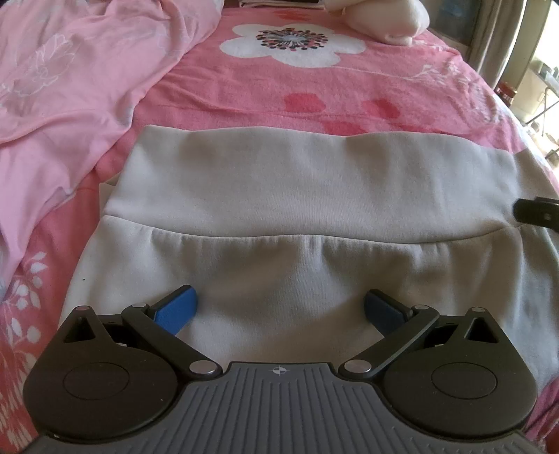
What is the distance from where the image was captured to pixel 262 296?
136mm

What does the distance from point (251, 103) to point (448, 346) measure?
273 mm

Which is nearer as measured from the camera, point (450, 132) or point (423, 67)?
point (450, 132)

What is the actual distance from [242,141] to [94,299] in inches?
5.79

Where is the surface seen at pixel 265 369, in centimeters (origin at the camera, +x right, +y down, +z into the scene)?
(-0.4, 3.6, 6.1)

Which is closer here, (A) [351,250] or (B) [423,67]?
(A) [351,250]

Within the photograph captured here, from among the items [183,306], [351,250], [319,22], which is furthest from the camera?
[319,22]

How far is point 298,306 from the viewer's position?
0.136 m

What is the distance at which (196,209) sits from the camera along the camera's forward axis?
0.162 m

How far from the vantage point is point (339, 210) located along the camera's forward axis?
15.5 cm

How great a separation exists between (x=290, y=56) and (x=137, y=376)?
0.404 metres

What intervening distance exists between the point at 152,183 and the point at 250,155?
0.240 feet

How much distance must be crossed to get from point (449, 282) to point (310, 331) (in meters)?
0.097

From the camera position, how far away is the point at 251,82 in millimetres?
281

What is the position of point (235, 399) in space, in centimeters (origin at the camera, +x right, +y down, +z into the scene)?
(-1.0, 3.8, 5.0)

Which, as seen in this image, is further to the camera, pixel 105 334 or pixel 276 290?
pixel 276 290

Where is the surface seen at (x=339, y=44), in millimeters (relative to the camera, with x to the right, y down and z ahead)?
(102, -320, 359)

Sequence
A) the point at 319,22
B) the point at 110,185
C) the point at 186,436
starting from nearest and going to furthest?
the point at 186,436, the point at 110,185, the point at 319,22

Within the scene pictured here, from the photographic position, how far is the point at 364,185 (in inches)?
6.37

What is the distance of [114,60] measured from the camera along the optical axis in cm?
23.2

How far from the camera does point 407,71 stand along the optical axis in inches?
12.54

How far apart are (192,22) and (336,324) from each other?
475 millimetres

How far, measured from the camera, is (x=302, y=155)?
0.173 meters
